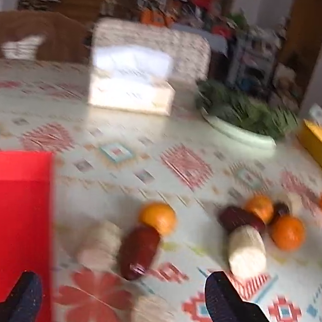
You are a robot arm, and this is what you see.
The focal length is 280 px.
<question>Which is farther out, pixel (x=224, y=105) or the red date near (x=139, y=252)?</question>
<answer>pixel (x=224, y=105)</answer>
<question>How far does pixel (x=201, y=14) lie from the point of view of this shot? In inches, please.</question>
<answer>116.7 in</answer>
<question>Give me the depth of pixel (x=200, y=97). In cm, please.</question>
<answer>55.7 cm</answer>
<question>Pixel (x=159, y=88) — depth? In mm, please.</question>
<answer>475 mm</answer>
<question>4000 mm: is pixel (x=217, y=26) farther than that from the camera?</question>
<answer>nope</answer>
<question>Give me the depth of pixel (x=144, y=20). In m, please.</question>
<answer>2.421 m</answer>
